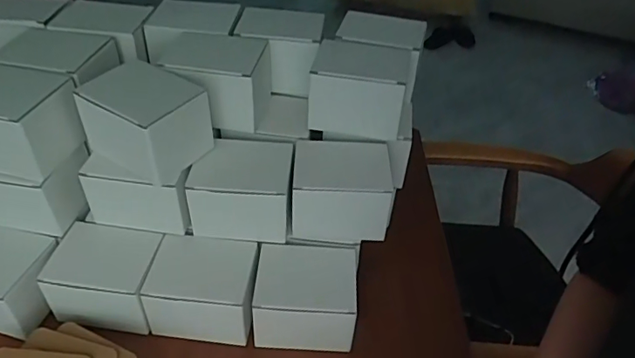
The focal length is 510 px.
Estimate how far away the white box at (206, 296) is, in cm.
60.2
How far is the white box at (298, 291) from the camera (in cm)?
60.2
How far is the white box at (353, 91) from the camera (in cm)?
63.4
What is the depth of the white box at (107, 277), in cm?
60.6
